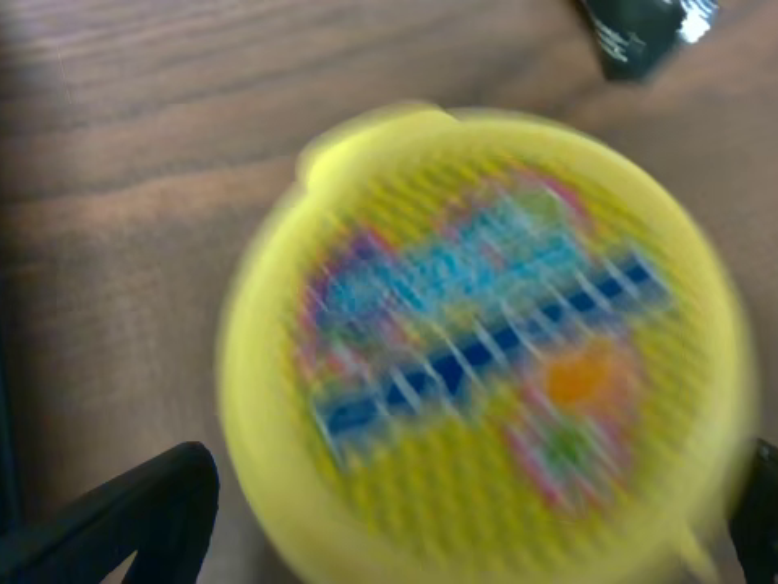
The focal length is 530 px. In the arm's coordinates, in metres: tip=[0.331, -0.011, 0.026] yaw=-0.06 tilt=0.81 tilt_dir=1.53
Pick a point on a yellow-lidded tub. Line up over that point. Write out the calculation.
Yellow-lidded tub: pixel (488, 399)
Where the gripper would land: (465, 482)
Offset right in the image ≈ 0.003 m
Offset up in the image ≈ 0.005 m
Image right, in the arm's axes = (cos(yaw), sin(yaw)) = (cos(-0.06), sin(-0.06)) = (0.998, -0.060)
Image up, in the arm's axes = (-sin(yaw), cos(yaw)) = (0.060, 0.998)
Move = offset right × image right + offset up × image up = 0.003 × (0.998, -0.060) + 0.005 × (0.060, 0.998) = (0.003, 0.005) m
Goal = tip + move = (0.331, -0.011) + (0.003, 0.005) = (0.334, -0.006) m
Length of the move = √(0.003² + 0.005²) = 0.006 m
Lined up already (within 0.02 m)? 0.006 < 0.02, so yes
